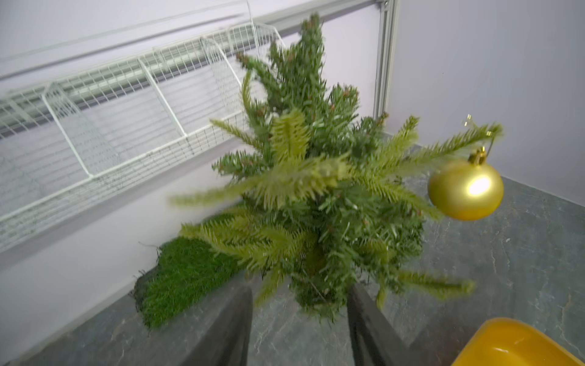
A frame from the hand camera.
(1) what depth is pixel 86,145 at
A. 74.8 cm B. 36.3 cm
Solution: B
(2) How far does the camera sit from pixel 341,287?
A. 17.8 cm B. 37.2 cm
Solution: A
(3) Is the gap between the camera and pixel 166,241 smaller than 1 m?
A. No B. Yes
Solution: B
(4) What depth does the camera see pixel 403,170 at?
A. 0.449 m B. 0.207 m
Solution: B
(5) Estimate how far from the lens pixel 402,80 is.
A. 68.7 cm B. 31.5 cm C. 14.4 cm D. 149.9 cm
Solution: A
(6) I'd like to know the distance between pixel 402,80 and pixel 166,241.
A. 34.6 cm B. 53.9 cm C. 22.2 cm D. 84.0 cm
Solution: D
